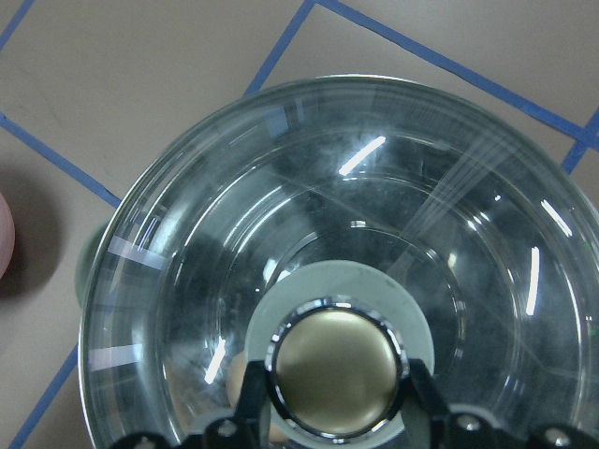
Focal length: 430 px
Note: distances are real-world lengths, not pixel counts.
Q: distance between pixel 397,147 and pixel 429,198?
A: About 4 cm
Q: what is distance of pixel 105,289 to the camera
A: About 21 cm
Q: Can you tell how far pixel 429,198 is from the camera?
A: About 25 cm
